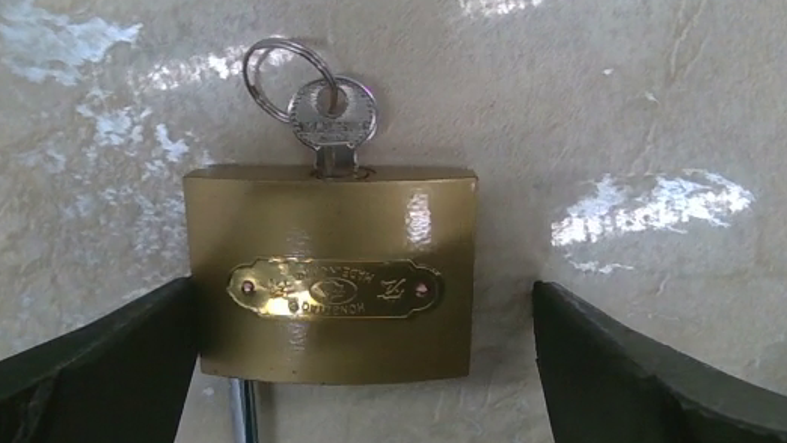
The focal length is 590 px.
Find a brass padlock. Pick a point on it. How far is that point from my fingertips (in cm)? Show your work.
Where the fingertips would meet: pixel (366, 296), depth ~ 14.8 cm
Brass padlock: pixel (333, 268), depth ~ 13.3 cm
Ahead = object depth - fingertip depth = 13.3 - 14.8 = -1.5 cm
Right of the fingertips ~ -0.6 cm
Down from the fingertips ~ -0.9 cm
Straight-line distance = sqrt(ahead**2 + right**2 + down**2) = sqrt((-1.5)**2 + (-0.6)**2 + (-0.9)**2) = 1.8 cm
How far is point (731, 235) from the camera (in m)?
0.147
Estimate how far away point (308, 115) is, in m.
0.136
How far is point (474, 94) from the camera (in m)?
0.139
